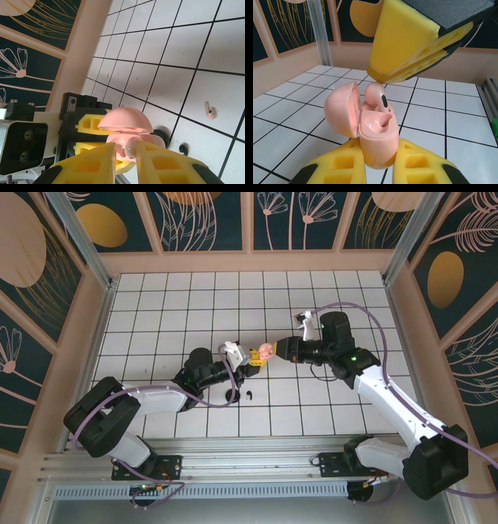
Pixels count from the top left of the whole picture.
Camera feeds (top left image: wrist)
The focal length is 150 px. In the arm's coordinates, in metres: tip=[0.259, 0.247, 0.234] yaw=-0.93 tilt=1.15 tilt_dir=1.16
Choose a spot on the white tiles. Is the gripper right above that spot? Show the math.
White tiles: at (229, 46)
Spot straight below the gripper: (235, 157)
Gap right in the image ≈ 0.047 m, after correcting for the viewing angle (in raw pixels, the point is left of the landing spot)
Gap up in the image ≈ 0.181 m
Image right, in the arm's axes = (cos(yaw), sin(yaw)) = (cos(-0.93), sin(-0.93)) = (0.598, -0.802)
Image up, in the arm's axes = (-sin(yaw), cos(yaw)) = (0.802, 0.598)
Move = gap right × image right + gap up × image up = 0.047 × (0.598, -0.802) + 0.181 × (0.802, 0.598) = (0.173, 0.071) m
Target = tip + move = (0.259, 0.247) + (0.173, 0.071) = (0.432, 0.318) m
Distance to move = √(0.173² + 0.071²) = 0.187 m
Lined up (within 0.02 m)? 0.187 ≥ 0.02, so no
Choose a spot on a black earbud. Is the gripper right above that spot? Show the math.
Black earbud: at (184, 147)
Spot straight below the gripper: (235, 157)
Gap right in the image ≈ -0.077 m
Gap up in the image ≈ 0.021 m
Image right, in the arm's axes = (cos(yaw), sin(yaw)) = (cos(-0.93), sin(-0.93)) = (0.598, -0.802)
Image up, in the arm's axes = (-sin(yaw), cos(yaw)) = (0.802, 0.598)
Move = gap right × image right + gap up × image up = -0.077 × (0.598, -0.802) + 0.021 × (0.802, 0.598) = (-0.029, 0.074) m
Target = tip + move = (0.259, 0.247) + (-0.029, 0.074) = (0.230, 0.321) m
Distance to move = √((-0.029)² + 0.074²) = 0.079 m
Lined up (within 0.02 m)? 0.079 ≥ 0.02, so no
